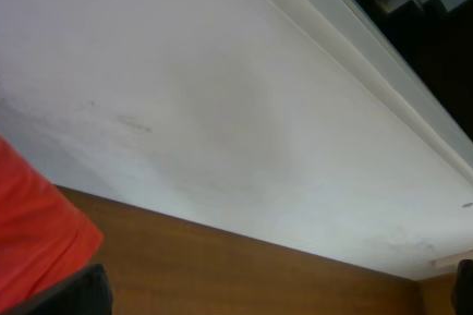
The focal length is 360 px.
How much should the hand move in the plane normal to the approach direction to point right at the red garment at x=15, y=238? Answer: The gripper should go 201mm left and 99mm down.
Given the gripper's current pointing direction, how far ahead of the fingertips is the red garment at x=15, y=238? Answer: Around 137mm forward.
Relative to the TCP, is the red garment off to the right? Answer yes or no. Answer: no
